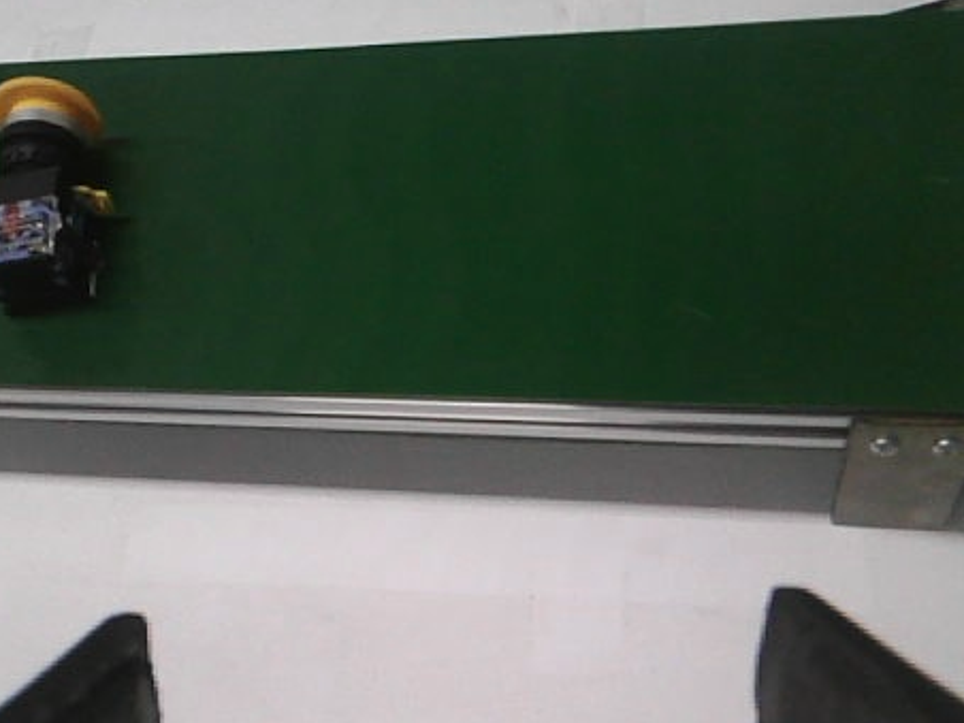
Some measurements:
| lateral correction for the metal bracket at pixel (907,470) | right |
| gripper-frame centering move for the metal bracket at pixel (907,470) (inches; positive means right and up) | (5, -2) |
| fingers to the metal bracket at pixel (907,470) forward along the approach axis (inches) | 7 |
